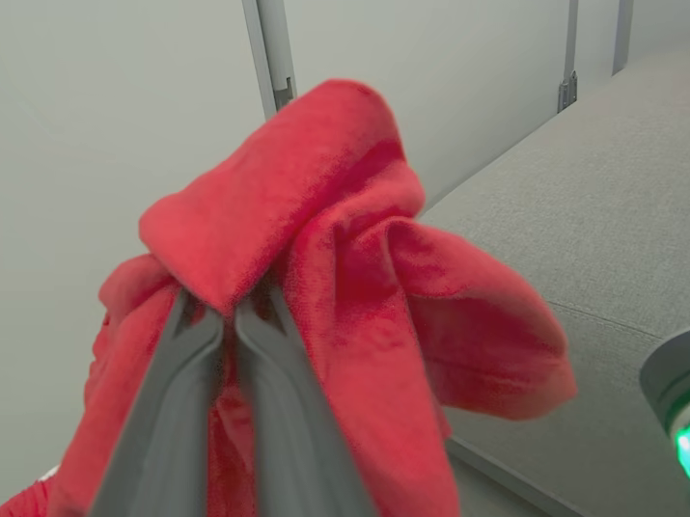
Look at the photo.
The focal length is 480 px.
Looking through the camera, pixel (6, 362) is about 494 millimeters away.
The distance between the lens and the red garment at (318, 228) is 98 millimeters.
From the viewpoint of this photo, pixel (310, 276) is 95 millimeters away.
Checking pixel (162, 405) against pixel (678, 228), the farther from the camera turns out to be pixel (678, 228).
